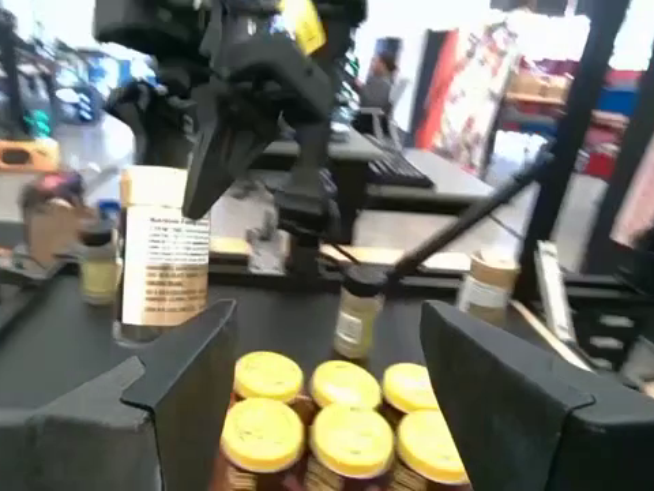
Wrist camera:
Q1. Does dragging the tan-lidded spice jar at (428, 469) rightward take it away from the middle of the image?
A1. yes

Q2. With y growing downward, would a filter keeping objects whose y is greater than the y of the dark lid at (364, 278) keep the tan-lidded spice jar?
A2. yes

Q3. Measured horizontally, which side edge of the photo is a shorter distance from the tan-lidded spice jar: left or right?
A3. right

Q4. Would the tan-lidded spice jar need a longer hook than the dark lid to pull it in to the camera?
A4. no

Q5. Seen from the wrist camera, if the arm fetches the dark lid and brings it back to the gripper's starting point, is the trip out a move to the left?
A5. no

